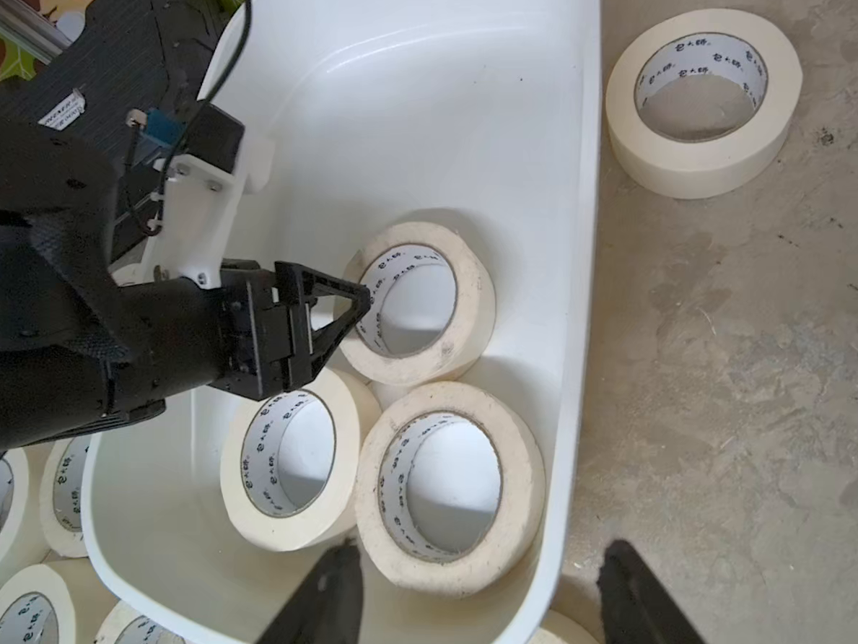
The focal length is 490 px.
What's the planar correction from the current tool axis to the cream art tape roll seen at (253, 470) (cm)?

left 16.2 centimetres, down 17.7 centimetres

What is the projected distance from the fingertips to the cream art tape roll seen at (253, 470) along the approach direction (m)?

0.200 metres

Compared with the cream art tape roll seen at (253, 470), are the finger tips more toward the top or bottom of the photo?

bottom

